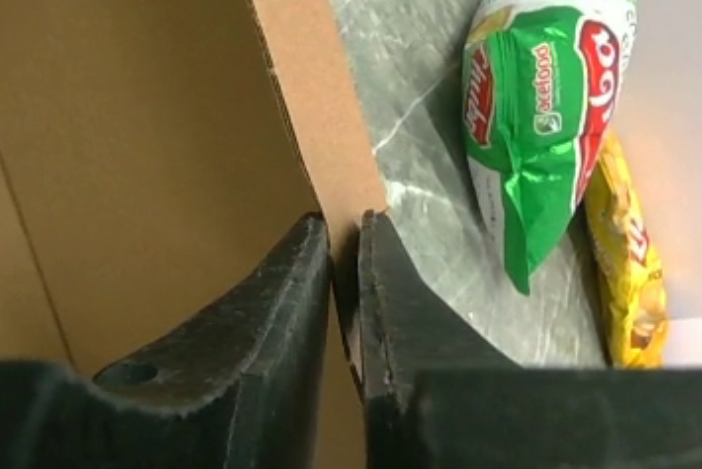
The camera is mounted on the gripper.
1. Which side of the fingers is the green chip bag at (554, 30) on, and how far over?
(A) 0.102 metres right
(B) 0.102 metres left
A
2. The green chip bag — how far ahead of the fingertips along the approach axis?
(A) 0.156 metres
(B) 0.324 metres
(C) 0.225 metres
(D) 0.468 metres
C
